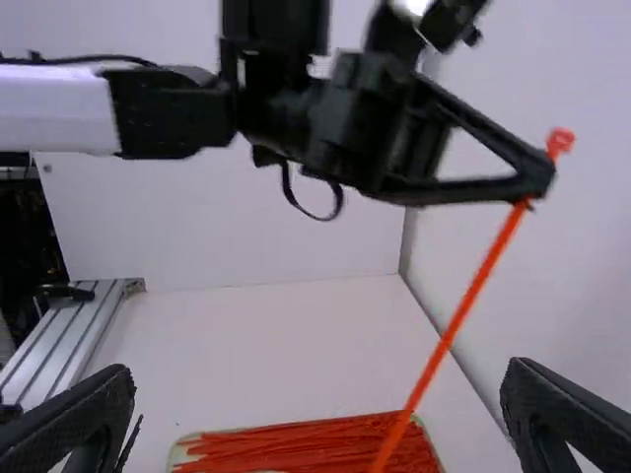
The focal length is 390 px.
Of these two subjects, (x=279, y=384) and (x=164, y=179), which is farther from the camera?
(x=164, y=179)

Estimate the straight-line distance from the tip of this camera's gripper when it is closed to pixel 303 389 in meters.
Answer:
0.598

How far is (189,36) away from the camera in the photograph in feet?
2.240

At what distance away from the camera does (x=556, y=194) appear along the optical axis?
49.8cm

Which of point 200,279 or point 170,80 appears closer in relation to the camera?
point 170,80

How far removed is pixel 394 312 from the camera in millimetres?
851

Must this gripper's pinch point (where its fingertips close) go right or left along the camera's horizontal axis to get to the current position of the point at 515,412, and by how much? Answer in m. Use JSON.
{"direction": "right", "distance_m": 0.046}

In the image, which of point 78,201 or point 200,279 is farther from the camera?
point 200,279

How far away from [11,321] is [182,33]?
1835 mm

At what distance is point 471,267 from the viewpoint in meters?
0.698

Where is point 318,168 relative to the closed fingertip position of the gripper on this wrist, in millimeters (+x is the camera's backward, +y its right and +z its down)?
(-96, 0, -71)

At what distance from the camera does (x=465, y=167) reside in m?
0.705

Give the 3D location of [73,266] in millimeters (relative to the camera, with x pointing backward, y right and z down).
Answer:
(-849, -539, 56)

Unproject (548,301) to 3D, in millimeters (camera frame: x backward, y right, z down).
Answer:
(-518, 313, 81)

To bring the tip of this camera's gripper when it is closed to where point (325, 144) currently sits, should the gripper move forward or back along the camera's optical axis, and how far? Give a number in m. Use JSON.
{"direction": "forward", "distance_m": 0.096}

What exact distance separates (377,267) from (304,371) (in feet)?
1.211

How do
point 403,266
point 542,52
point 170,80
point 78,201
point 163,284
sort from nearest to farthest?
point 170,80
point 542,52
point 78,201
point 163,284
point 403,266

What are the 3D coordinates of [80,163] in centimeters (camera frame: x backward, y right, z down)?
(-75.2, -46.4, -15.3)

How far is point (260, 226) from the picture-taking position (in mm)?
872

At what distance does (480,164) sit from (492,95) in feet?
0.364

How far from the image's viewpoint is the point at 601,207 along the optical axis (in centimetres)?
43.4

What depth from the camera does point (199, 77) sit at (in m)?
0.244

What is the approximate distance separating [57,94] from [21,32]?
0.592 meters

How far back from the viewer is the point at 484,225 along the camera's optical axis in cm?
65.6

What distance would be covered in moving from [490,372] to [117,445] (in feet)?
2.234

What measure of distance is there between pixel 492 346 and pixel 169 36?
0.775m

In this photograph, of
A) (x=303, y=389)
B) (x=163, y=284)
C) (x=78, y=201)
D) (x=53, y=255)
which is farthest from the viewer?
(x=53, y=255)
